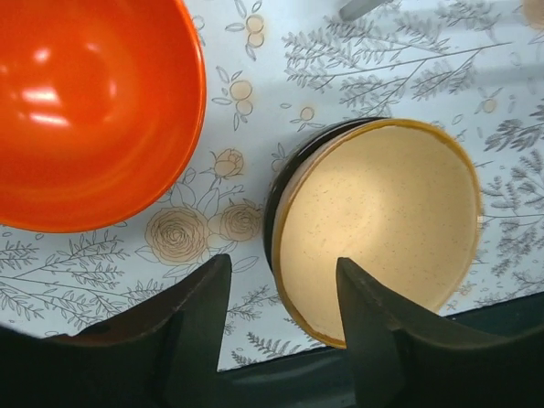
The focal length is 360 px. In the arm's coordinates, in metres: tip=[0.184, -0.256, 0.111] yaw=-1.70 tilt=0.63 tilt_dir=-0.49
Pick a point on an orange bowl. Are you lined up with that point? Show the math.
Orange bowl: at (102, 77)
Going straight down, the gripper lands at: (276, 256)
Error right in the picture ≈ -0.068 m
Error up in the picture ≈ 0.075 m
Picture right, in the arm's axes = (cos(yaw), sin(yaw)) = (cos(-1.70), sin(-1.70)) = (-0.129, -0.992)
Picture up, in the arm's axes = (-sin(yaw), cos(yaw)) = (0.992, -0.129)
Move = error right × picture right + error up × picture up = -0.068 × (-0.129, -0.992) + 0.075 × (0.992, -0.129) = (0.083, 0.058) m
Goal = tip + move = (0.184, -0.256) + (0.083, 0.058) = (0.267, -0.198) m
Length of the move = √(0.083² + 0.058²) = 0.101 m
Lined up (within 0.02 m)? 0.101 ≥ 0.02, so no
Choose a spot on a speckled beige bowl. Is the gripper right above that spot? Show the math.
Speckled beige bowl: at (385, 198)
Going straight down, the gripper lands at: (276, 256)
Error right in the picture ≈ 0.078 m
Error up in the picture ≈ 0.012 m
Picture right, in the arm's axes = (cos(yaw), sin(yaw)) = (cos(-1.70), sin(-1.70)) = (-0.129, -0.992)
Picture up, in the arm's axes = (-sin(yaw), cos(yaw)) = (0.992, -0.129)
Move = error right × picture right + error up × picture up = 0.078 × (-0.129, -0.992) + 0.012 × (0.992, -0.129) = (0.002, -0.079) m
Goal = tip + move = (0.184, -0.256) + (0.002, -0.079) = (0.186, -0.335) m
Length of the move = √(0.002² + (-0.079)²) = 0.079 m
Lined up (within 0.02 m)? 0.079 ≥ 0.02, so no
